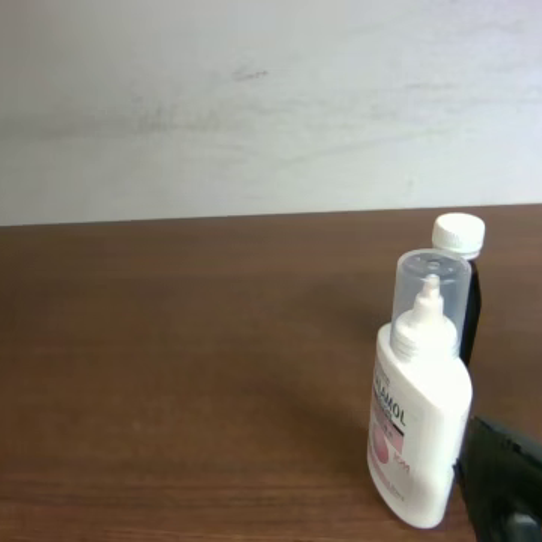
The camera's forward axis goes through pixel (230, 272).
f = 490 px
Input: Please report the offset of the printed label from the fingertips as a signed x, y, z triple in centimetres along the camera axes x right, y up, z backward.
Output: (8.1, -3.6, -13.6)
